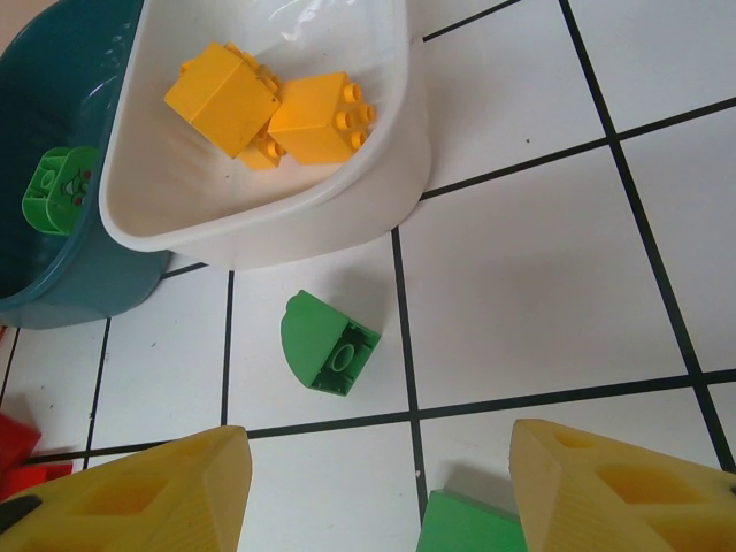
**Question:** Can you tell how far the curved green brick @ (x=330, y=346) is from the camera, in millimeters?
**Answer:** 177 mm

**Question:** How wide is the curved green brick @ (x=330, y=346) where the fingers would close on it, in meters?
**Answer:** 0.041 m

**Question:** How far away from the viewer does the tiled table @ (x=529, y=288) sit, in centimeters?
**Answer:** 18.2 cm

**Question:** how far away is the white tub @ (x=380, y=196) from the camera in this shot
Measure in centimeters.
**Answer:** 18.5 cm

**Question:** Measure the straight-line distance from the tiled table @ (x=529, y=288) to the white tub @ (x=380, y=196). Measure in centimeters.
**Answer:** 7.1 cm

